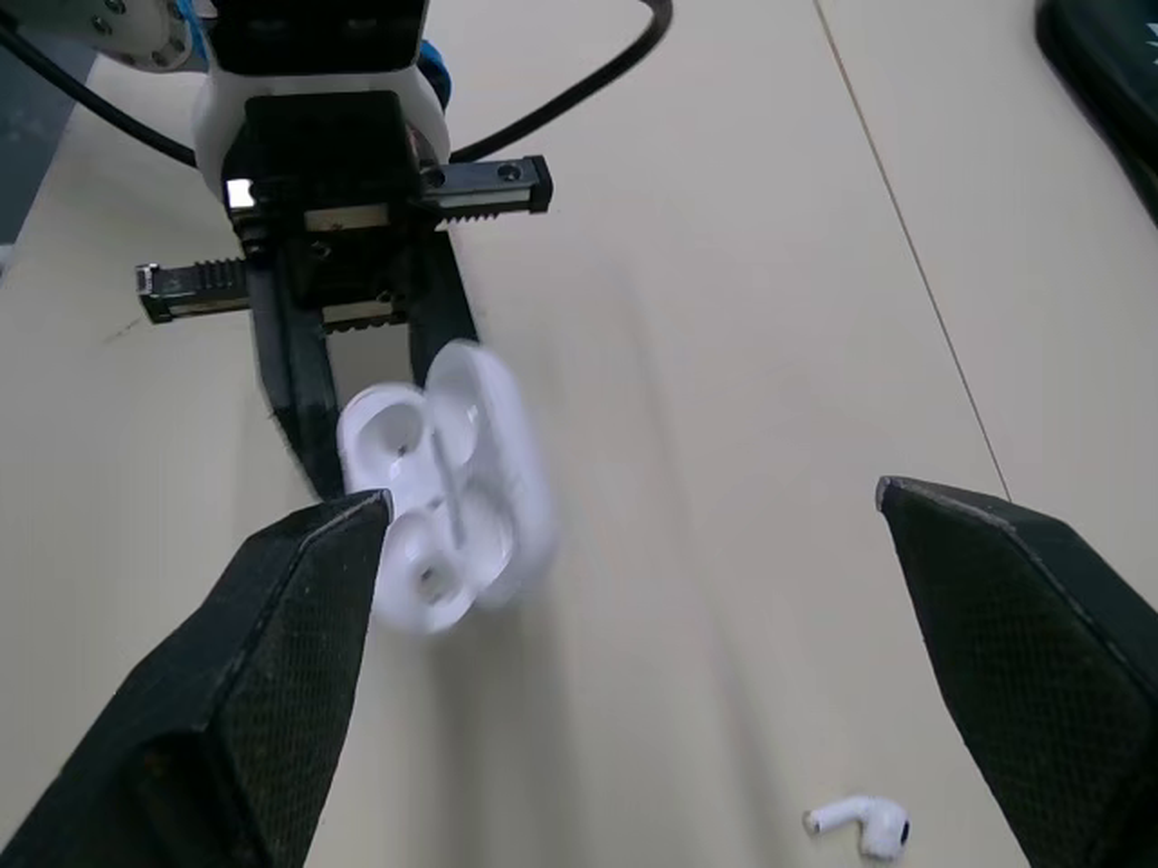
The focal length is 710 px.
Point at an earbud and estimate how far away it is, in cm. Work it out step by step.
Position in the image: (882, 818)
Opposite edges: (823, 806), (907, 839)
Span in the image = √((907 − 823)² + (839 − 806)²) = 90 px
Real span ≈ 3.0 cm
Depth = focal length × real span / span in the image = 710 × 3.0 / 90 = 23.7 cm
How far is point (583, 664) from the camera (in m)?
0.229
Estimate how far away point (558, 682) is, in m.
0.225
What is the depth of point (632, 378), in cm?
28.8
